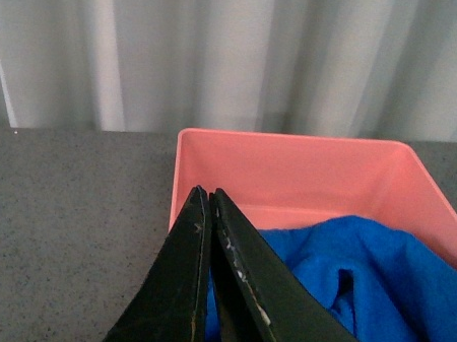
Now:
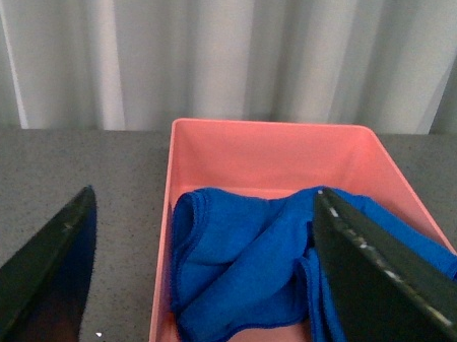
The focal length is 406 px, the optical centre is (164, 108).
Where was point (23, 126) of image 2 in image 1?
[12, 124]
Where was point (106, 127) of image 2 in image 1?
[103, 127]
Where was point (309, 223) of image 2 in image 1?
[341, 271]
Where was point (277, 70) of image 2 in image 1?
[297, 68]
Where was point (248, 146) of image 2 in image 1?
[264, 160]
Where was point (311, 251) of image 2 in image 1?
[343, 303]
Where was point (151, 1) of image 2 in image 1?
out of view
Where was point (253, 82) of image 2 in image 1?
[269, 82]
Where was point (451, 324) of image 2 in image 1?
on the gripper
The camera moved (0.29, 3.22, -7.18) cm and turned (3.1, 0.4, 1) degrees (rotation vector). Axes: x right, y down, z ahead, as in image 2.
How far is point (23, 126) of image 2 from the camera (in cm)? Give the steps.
In image 1: (12, 124)
Lens distortion: small
Corrected for the turn = (12, 124) rotated by (-3.1, -0.4, -1) degrees = (9, 149)
Shift in y = 149 - 126 = 23 px
Pixels from centre = 149 - 108 = 41 px
Depth = (focal length * move down - pixels from centre * move ahead) / shift = (406 * 3.22 - 41 * (-7.18)) / 23 = (1307.32 - (-294.38)) / 23 = 1601.7 / 23 = 69.6 cm
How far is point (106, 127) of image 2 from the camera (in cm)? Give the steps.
In image 1: (103, 127)
Lens distortion: small
Corrected for the turn = (103, 127) rotated by (-3.1, -0.4, -1) degrees = (100, 150)
Shift in y = 150 - 127 = 23 px
Pixels from centre = 150 - 108 = 42 px
Depth = (focal length * move down - pixels from centre * move ahead) / shift = (406 * 3.22 - 42 * (-7.18)) / 23 = (1307.32 - (-301.56)) / 23 = 1608.88 / 23 = 70.0 cm
